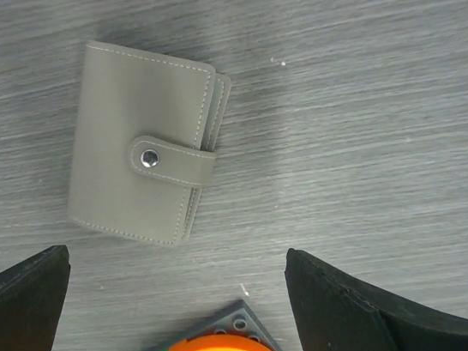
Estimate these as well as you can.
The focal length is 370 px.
1. Checking: how far is the card holder from my camera right now?
It's about 8 in away.
2. Would the card holder go between two walls 6.1 in apart? Reply YES or NO.
YES.
